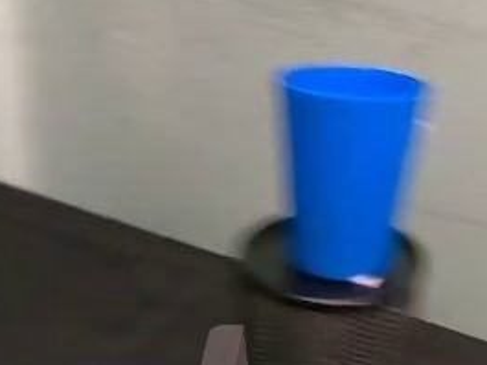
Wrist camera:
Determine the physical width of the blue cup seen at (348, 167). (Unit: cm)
Just about 4.9 centimetres.
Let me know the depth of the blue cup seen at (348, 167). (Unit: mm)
Looks like 285 millimetres.
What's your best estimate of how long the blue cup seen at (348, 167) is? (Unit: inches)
It comes to about 3.8 inches.
